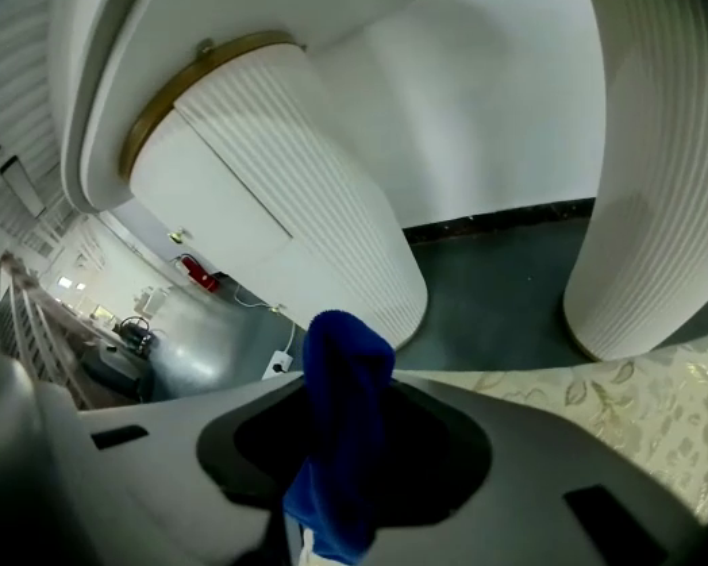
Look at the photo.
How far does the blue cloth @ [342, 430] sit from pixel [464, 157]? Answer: 26.8 inches
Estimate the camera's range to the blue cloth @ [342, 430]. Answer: 3.3 inches
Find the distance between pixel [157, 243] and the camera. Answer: 66.5 inches
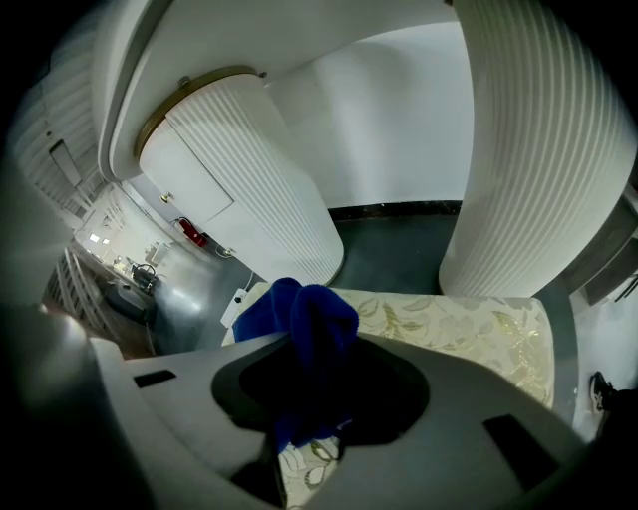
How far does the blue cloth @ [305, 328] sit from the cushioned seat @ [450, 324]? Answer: 4.0 inches
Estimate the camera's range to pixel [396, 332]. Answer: 3.8 inches
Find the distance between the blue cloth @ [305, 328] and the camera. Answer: 3.2 inches
